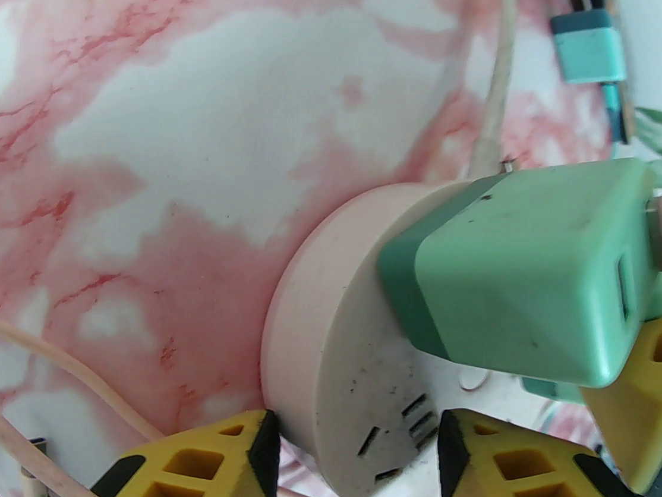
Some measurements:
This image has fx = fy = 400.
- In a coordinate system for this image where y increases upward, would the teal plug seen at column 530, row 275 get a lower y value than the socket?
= no
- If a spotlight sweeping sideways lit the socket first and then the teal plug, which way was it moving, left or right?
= right
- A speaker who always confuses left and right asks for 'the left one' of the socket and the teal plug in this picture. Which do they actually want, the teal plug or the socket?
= the teal plug
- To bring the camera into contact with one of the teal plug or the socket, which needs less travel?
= the teal plug
